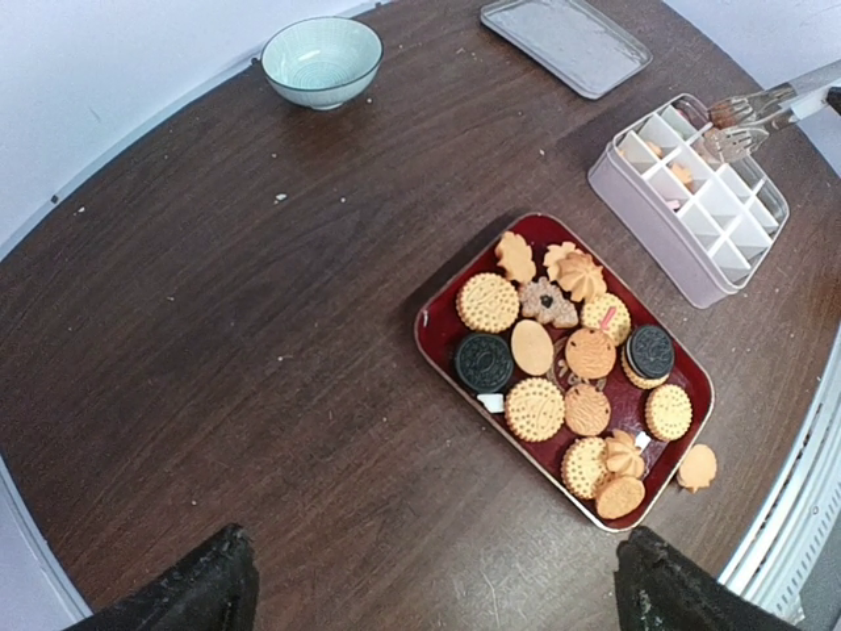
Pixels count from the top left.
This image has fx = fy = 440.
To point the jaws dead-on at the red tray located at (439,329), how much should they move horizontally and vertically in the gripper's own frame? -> The sideways and vertical offset from the gripper's axis to the red tray located at (439,329) is 0.003 metres right and 0.052 metres down.
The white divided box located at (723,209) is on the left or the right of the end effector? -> It's right for the white divided box located at (723,209).
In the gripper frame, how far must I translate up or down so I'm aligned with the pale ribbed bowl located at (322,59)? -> For the arm to point straight at the pale ribbed bowl located at (322,59), its up/down shift in the gripper's frame is 0.175 metres up.
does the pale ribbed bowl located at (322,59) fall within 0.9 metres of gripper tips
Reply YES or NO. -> YES
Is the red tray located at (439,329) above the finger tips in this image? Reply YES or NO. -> YES.
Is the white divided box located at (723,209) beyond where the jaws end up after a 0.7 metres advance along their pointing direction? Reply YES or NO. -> NO
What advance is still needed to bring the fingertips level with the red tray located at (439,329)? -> Close to 0.244 metres.
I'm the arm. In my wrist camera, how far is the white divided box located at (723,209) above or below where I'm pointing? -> Moving 0.045 metres up aligns it.
